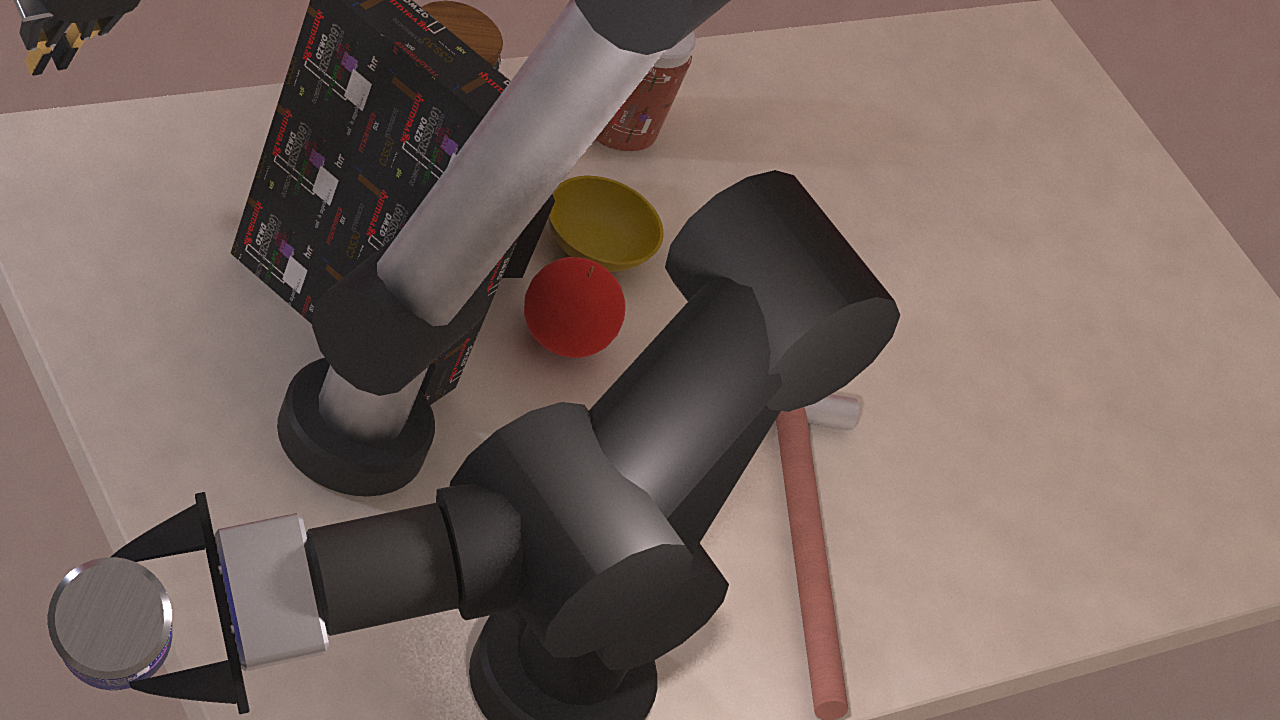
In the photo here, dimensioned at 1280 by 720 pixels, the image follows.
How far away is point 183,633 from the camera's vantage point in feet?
6.214

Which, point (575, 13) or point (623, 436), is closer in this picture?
point (623, 436)

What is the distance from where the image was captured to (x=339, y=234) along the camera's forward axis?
2.057 meters

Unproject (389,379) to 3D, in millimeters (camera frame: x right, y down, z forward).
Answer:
(-176, 14, 1930)

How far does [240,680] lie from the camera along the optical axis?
154.3cm

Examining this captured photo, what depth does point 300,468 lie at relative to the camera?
6.618ft

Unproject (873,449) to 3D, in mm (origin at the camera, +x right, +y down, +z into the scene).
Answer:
(190, 73, 2234)

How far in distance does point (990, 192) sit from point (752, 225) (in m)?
0.891

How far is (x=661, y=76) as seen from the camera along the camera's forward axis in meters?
2.311

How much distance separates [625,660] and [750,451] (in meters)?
0.194

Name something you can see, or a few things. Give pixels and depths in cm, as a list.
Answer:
- bowl [605,222]: 230.4 cm
- hammer [814,547]: 210.5 cm

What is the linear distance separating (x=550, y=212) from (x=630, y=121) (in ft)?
0.466

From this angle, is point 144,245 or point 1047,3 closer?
point 144,245

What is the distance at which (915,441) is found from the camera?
2.256m

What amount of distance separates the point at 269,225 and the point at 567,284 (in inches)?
9.23

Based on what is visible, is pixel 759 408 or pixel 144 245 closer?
pixel 759 408

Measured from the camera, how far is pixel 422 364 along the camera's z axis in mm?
1926

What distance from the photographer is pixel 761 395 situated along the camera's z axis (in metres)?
1.634
